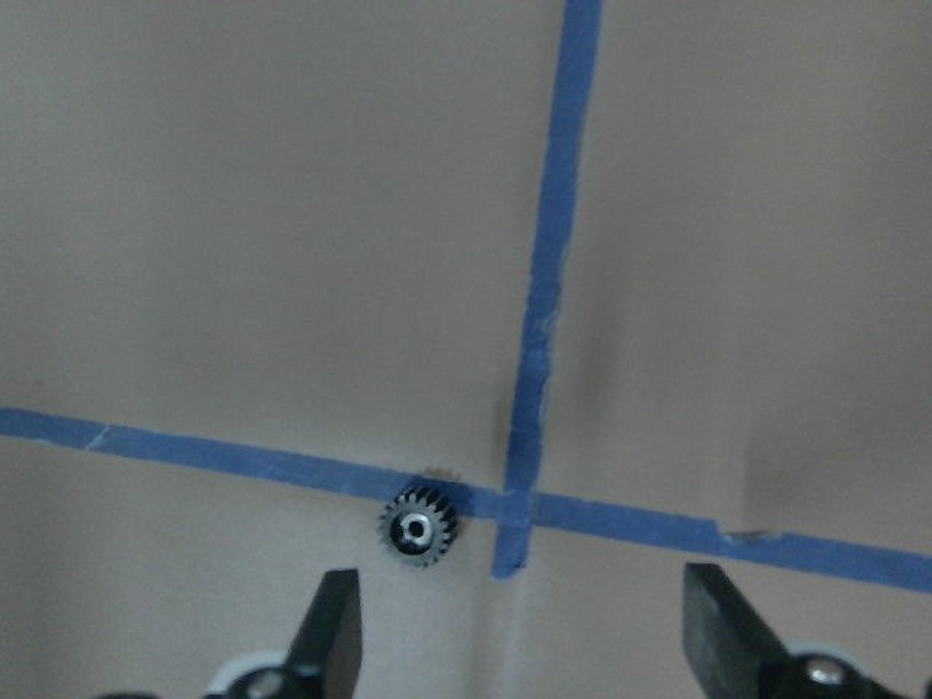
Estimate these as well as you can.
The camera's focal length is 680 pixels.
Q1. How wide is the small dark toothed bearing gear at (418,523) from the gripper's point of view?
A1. 2.1 cm.

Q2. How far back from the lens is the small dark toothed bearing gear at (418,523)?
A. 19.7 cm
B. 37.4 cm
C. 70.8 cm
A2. A

